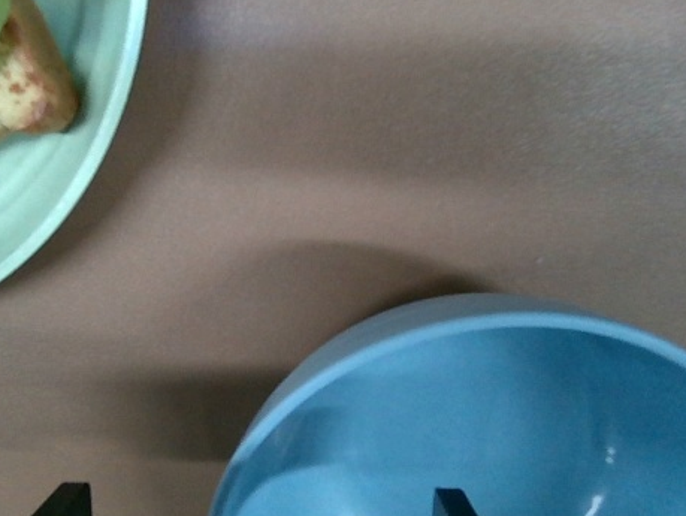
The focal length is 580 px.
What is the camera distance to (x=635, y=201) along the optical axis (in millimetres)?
170

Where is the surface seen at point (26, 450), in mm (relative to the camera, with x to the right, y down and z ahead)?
(-105, 64, 180)

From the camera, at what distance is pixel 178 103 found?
15.3 cm

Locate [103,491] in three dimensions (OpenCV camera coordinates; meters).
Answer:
(-0.082, 0.080, 0.187)

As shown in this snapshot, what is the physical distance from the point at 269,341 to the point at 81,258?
60mm

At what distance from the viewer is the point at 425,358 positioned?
0.574 ft

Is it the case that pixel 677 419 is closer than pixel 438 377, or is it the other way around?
pixel 677 419

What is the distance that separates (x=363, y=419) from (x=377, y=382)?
0.045ft

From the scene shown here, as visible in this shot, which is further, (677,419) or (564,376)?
(564,376)

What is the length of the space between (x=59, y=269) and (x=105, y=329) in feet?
0.073

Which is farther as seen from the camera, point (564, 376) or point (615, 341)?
point (564, 376)

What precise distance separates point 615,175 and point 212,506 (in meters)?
0.137

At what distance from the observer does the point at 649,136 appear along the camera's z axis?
16.5cm

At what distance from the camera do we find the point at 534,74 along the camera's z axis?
158 mm

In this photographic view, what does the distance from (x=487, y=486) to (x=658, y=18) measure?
0.141 metres

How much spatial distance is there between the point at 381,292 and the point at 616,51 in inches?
3.44

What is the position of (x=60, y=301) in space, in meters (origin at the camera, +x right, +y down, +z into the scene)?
(-0.084, 0.013, 0.166)

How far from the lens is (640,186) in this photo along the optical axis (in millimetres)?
169

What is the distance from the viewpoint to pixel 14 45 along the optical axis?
0.397 ft

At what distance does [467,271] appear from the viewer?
0.173m

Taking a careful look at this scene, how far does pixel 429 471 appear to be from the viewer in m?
0.187
